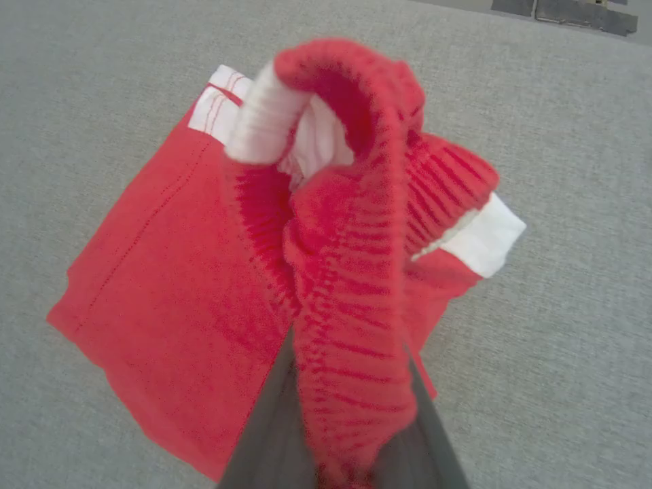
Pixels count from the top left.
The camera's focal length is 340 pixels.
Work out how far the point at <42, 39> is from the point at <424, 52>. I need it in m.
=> It's about 0.292 metres.
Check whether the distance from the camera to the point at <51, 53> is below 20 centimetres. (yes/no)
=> no
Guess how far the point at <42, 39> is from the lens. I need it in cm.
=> The depth is 25.7 centimetres.
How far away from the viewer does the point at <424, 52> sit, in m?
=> Somewhere near 0.205 metres.
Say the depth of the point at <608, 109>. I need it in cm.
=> 17.9 centimetres, roughly.
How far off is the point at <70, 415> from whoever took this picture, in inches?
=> I'd say 7.4 inches.
